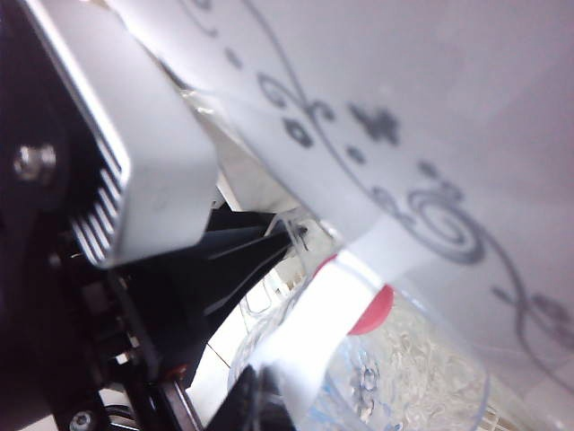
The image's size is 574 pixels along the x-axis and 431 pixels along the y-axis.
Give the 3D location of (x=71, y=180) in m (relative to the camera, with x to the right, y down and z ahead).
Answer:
(-0.036, -0.005, 0.066)

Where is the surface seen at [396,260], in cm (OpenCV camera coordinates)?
(1.8, 0.8, 7.2)

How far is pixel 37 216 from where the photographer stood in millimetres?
77

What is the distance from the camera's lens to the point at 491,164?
3.8cm

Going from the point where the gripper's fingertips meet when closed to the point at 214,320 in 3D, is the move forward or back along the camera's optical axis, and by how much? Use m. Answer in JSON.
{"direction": "forward", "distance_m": 0.046}

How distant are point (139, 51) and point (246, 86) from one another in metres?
0.04

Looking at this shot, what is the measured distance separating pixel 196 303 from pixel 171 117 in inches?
2.90

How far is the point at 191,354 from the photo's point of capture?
12.8 cm

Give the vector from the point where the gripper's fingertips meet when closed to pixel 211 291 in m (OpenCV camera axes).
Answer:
(-0.019, -0.011, 0.045)

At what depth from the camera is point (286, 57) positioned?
0.163ft

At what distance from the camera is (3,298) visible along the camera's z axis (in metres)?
0.10

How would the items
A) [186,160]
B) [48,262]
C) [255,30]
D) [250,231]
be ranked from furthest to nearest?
[250,231] > [48,262] > [186,160] > [255,30]

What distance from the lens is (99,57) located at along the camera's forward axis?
79 mm

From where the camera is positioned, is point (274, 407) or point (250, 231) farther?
point (250, 231)

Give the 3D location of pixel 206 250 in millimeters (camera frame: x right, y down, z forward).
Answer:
(-32, 14, 151)

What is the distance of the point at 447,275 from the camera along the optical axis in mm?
61

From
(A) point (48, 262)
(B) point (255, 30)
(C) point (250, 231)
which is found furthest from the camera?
(C) point (250, 231)

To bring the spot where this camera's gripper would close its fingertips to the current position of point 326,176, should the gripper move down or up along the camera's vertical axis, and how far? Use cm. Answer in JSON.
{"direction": "up", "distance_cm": 4.3}

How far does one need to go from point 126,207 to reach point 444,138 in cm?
4.9

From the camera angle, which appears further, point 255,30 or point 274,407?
point 274,407

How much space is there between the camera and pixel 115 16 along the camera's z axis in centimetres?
9.1

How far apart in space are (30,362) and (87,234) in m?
0.06

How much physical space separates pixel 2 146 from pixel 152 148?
0.03m

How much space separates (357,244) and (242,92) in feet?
0.12

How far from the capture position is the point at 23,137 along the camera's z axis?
0.237ft

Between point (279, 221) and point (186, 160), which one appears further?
point (279, 221)

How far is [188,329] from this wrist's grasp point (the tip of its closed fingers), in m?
0.04
